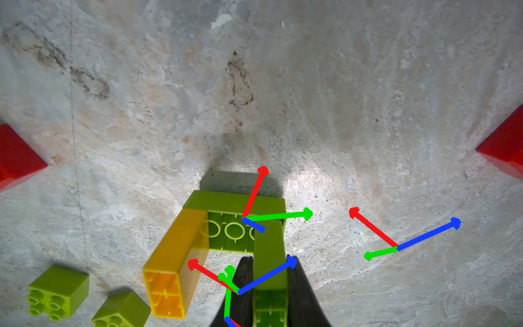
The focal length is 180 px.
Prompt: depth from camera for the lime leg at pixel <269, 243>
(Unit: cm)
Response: 8.4 cm

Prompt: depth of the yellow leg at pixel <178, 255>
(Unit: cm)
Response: 8.7 cm

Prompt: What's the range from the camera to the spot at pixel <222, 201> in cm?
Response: 11.7 cm

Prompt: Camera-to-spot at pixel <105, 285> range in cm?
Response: 17.5 cm

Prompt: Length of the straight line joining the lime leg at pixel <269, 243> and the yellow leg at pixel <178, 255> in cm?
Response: 4.3 cm

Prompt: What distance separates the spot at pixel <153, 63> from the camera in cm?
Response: 10.4 cm

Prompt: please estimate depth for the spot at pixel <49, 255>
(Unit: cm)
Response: 16.0 cm

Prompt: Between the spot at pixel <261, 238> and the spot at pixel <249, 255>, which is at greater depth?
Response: the spot at pixel <249, 255>

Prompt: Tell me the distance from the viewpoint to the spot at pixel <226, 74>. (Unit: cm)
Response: 10.6 cm

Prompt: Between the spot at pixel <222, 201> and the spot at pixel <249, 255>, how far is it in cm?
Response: 5.8 cm

